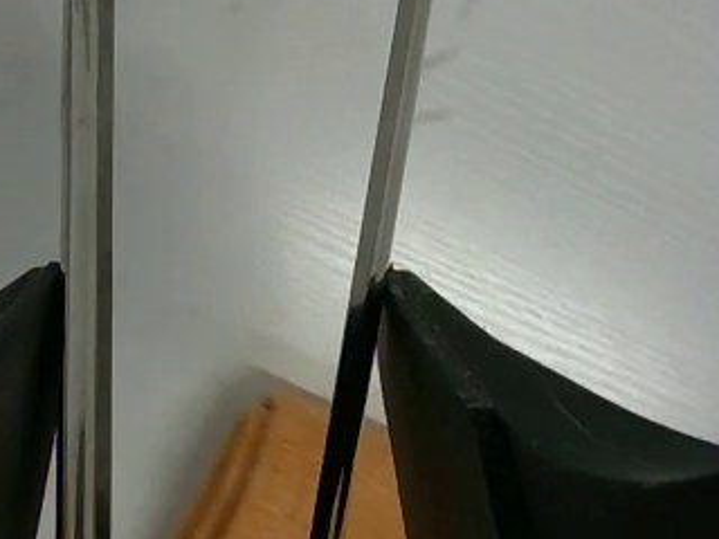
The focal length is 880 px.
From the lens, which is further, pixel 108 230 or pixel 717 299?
pixel 717 299

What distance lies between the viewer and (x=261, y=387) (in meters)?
0.283

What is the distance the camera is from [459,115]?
0.283m

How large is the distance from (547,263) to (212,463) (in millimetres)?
125

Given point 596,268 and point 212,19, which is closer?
point 212,19

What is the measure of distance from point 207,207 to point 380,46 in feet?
0.246

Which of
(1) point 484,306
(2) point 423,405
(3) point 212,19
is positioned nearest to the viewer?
(2) point 423,405

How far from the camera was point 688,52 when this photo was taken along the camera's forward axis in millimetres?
294

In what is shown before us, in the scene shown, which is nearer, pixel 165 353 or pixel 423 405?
pixel 423 405

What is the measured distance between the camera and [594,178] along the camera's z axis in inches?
11.55

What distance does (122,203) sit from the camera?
26.9 cm

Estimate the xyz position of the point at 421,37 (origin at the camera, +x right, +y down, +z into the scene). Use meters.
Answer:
(0.019, -0.074, 0.278)

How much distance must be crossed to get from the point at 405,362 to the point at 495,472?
4.6 centimetres

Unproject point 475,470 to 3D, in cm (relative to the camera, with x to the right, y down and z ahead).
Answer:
(1.1, 2.0, 9.1)

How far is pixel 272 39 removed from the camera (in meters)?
0.270

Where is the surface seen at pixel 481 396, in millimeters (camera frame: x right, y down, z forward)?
(12, 13, 94)

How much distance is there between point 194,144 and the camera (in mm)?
270

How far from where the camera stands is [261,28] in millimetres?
269

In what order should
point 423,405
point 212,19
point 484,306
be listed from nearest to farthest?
point 423,405, point 212,19, point 484,306

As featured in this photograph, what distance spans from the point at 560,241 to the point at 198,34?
0.439ft

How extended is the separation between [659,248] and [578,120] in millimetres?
50

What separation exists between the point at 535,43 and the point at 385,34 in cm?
4.9

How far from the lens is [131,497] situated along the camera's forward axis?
28.0 centimetres
